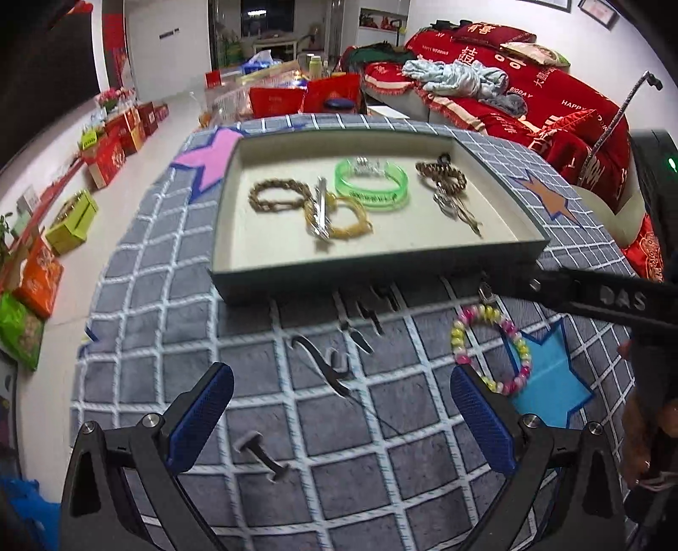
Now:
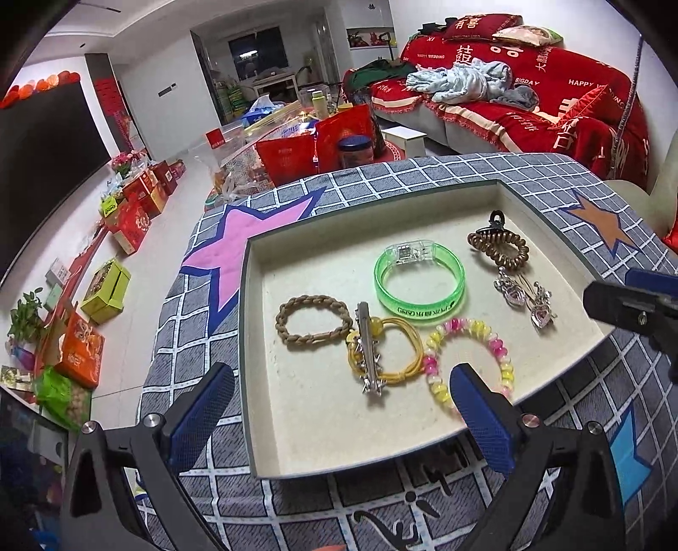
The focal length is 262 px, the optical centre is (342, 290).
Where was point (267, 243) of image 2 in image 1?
[253, 146]
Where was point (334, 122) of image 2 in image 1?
[325, 84]
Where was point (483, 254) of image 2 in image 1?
[427, 179]
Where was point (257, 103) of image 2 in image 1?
[257, 57]
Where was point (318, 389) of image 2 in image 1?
[276, 237]
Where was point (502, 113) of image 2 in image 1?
[487, 112]
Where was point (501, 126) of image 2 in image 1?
[482, 123]
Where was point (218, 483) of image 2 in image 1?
[168, 315]
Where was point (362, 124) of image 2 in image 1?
[351, 91]
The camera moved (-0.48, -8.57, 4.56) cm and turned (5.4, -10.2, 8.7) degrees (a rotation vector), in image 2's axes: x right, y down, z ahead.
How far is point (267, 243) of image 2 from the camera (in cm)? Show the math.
Match in image 1: (253, 146)
Lens distortion: too large to triangulate
Depth ≈ 24.7 cm
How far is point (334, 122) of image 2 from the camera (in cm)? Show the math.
Match in image 1: (325, 84)
Lens distortion: too large to triangulate
Depth ≈ 60.8 cm
